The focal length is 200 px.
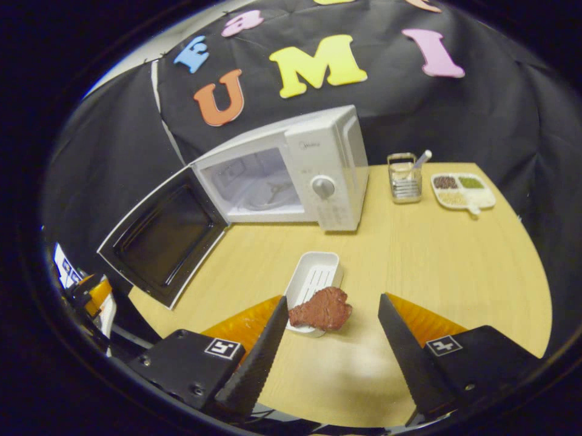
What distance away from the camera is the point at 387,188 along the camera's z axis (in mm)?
497

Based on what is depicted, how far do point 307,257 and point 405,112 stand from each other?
666 mm

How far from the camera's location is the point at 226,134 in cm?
88.8

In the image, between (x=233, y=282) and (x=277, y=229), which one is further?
(x=277, y=229)

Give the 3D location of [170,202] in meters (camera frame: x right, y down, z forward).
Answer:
(-0.314, -0.046, 0.425)

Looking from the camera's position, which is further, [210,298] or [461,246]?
[210,298]

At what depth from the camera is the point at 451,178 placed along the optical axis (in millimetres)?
394

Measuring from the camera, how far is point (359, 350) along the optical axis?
0.639 ft

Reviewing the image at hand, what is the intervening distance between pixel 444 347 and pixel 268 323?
0.10m

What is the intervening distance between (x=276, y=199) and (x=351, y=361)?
0.47m

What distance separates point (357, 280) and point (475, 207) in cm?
34.3

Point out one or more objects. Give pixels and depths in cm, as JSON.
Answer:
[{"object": "metal utensil holder", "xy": [404, 178], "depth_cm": 42.6}, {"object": "small white tray", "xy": [313, 275], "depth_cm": 33.6}, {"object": "white microwave", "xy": [328, 157], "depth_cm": 29.5}, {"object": "divided dish", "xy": [462, 191], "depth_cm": 34.8}]

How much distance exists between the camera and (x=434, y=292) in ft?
0.72

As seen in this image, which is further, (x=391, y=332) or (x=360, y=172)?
(x=360, y=172)

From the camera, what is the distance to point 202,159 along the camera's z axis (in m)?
0.44

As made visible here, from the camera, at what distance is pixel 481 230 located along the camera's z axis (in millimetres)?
250

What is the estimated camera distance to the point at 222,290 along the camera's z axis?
0.39m

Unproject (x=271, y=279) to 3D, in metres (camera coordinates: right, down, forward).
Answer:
(-0.041, 0.138, 0.368)
